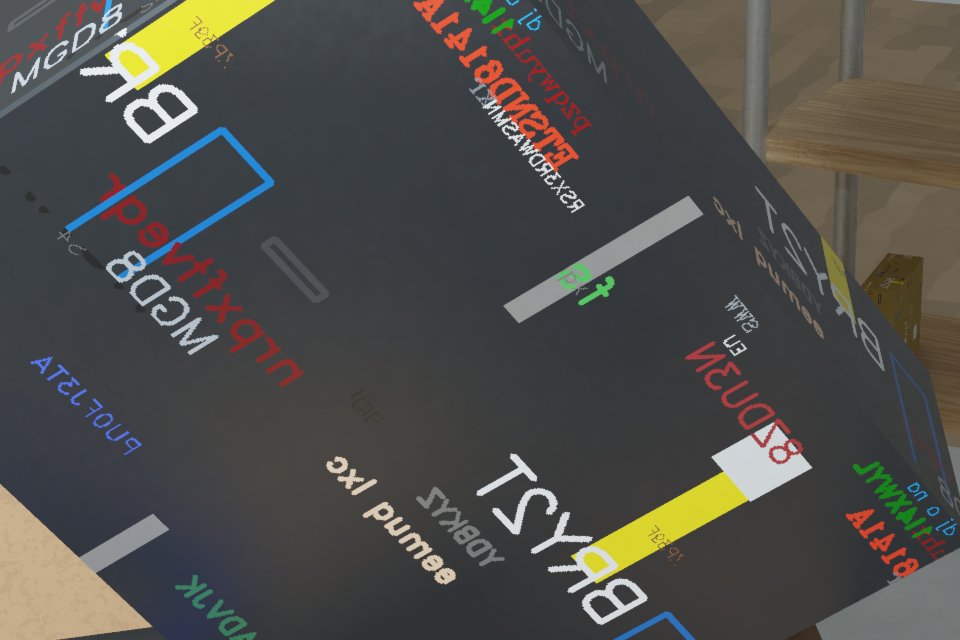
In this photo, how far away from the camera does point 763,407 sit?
0.578 m

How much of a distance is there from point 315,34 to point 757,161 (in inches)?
4.82

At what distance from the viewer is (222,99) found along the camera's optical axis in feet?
1.748

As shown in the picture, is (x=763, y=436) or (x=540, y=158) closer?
(x=540, y=158)

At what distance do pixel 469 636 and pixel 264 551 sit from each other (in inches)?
1.91

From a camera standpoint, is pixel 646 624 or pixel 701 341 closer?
pixel 701 341

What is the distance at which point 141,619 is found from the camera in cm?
79.0

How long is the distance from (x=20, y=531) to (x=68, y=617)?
0.093ft

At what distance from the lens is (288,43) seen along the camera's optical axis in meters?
0.526

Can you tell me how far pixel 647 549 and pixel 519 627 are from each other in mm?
34

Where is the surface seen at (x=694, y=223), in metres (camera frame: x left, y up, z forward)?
(-0.041, 0.018, 0.551)

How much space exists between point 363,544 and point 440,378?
1.78 inches

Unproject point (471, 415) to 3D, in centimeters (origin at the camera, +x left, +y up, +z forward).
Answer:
(0.2, -1.9, 57.7)

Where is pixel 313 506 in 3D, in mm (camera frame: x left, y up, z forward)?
(34, -38, 590)

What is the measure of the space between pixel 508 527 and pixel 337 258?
75 mm

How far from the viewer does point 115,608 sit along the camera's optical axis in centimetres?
78.9

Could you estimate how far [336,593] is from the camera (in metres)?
0.604

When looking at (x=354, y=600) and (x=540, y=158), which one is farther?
(x=354, y=600)

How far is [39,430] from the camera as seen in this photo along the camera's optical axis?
577mm

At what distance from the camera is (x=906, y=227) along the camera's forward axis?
406.0 centimetres

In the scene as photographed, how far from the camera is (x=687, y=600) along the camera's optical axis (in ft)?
1.992
